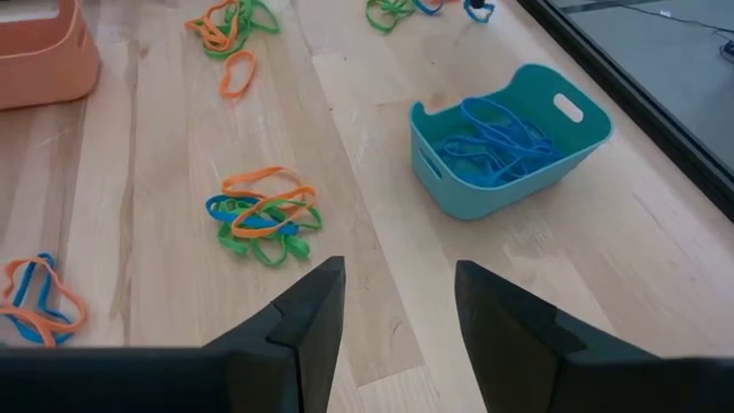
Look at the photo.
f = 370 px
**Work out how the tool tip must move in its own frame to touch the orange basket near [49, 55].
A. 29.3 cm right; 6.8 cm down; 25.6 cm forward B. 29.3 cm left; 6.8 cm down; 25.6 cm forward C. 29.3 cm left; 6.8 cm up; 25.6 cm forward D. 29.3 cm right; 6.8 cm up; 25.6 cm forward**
C.

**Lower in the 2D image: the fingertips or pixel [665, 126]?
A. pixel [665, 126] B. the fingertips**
B.

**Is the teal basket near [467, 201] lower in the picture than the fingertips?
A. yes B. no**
B.

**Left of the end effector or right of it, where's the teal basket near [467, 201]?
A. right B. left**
A.

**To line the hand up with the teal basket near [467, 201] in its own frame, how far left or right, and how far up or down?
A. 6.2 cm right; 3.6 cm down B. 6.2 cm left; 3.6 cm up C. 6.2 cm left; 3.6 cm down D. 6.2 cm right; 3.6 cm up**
A.

